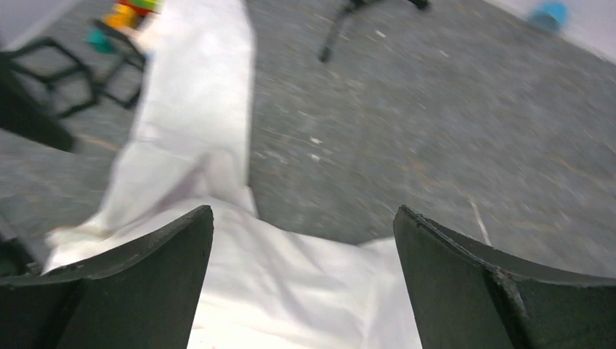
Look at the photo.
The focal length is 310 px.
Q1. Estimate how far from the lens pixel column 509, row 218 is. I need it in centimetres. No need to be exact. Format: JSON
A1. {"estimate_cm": 38}

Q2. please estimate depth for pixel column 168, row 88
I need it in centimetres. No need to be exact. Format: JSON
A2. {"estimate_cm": 47}

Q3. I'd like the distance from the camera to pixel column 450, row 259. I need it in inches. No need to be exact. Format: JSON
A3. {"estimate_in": 4}

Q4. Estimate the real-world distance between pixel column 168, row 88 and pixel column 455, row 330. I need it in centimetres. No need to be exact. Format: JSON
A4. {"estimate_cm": 49}

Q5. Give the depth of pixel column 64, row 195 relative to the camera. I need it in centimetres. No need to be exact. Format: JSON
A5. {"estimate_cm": 42}

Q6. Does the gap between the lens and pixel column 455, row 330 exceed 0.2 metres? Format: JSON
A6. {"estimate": false}

